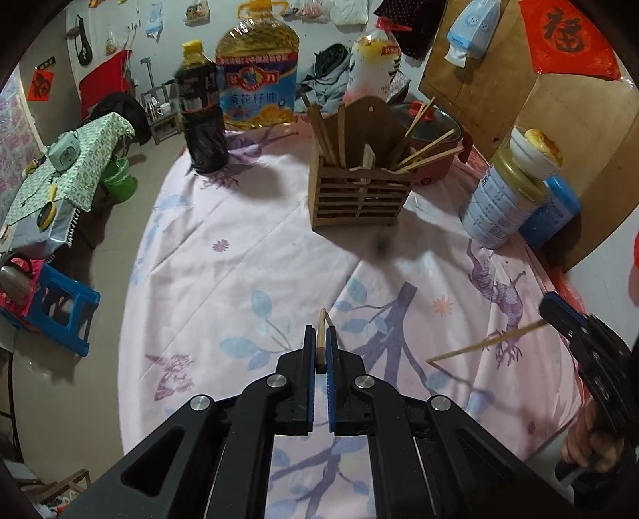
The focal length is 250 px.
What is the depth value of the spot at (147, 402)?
220 mm
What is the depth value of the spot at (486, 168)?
559 mm
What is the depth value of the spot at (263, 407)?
66 mm
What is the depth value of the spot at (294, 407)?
72 mm
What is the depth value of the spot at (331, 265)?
354 mm
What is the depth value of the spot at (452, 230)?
421 mm
